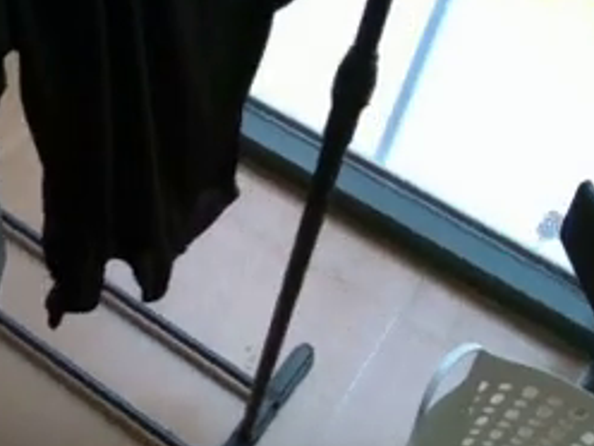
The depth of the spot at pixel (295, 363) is 1304 mm.
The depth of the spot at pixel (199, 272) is 1367 mm.
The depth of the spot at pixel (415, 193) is 1540 mm.
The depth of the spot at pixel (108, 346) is 1263 mm.
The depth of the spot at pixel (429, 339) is 1378 mm.
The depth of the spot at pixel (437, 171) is 1590 mm.
